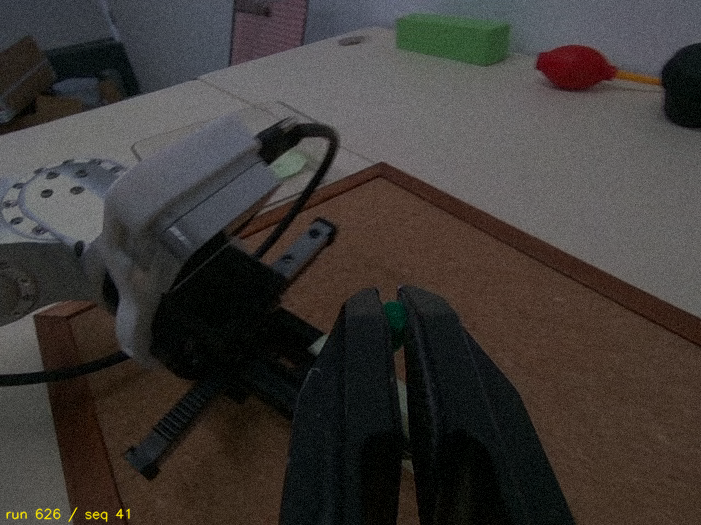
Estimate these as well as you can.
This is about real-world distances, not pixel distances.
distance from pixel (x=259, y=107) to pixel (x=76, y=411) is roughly 17.3 inches
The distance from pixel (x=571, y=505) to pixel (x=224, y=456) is 5.7 inches.
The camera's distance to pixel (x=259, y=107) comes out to 21.8 inches.
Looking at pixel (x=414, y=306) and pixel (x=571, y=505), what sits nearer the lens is pixel (x=414, y=306).
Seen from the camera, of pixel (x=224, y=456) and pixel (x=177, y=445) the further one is pixel (x=224, y=456).
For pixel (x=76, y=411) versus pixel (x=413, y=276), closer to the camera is pixel (x=76, y=411).
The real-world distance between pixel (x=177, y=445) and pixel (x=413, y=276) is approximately 6.7 inches.
